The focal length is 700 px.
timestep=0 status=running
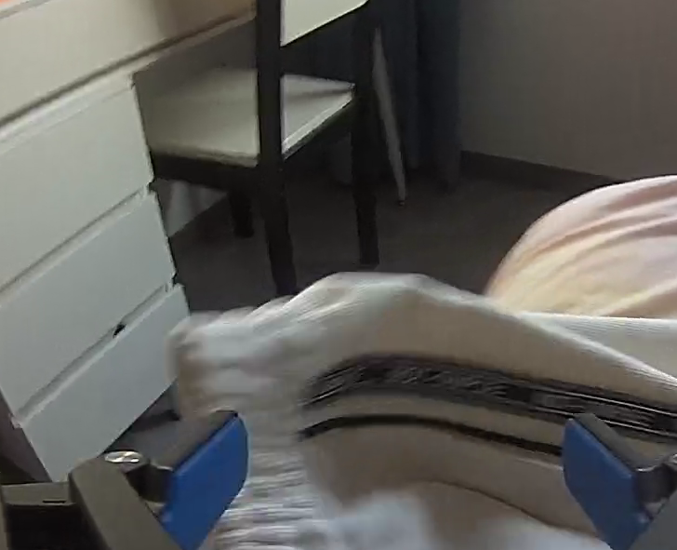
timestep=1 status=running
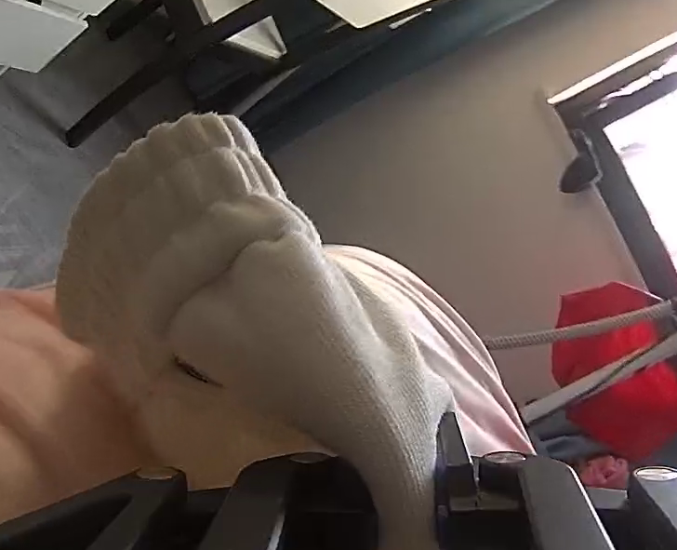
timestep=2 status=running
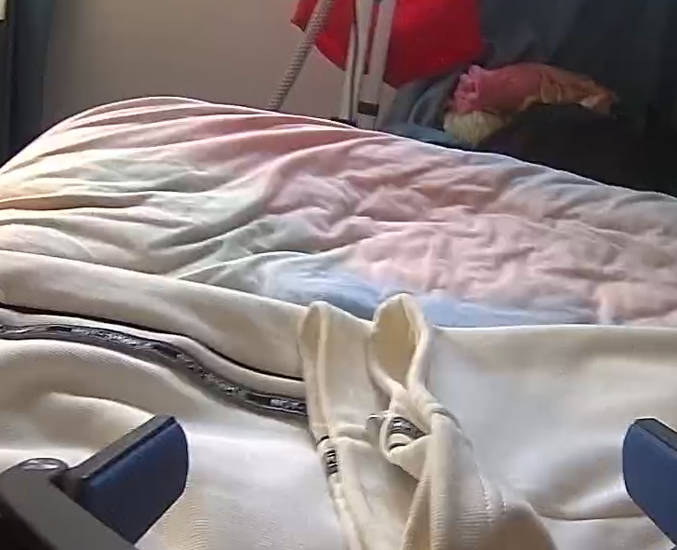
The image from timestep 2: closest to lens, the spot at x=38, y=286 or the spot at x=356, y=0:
the spot at x=38, y=286
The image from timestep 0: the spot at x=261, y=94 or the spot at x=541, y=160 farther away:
the spot at x=541, y=160
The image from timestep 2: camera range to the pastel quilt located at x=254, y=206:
0.58 m
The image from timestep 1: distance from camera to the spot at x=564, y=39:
1.90 m
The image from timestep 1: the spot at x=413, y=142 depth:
2.05 m
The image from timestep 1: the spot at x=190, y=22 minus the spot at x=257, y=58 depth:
-0.23 m
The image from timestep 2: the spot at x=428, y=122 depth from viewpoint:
1.66 m
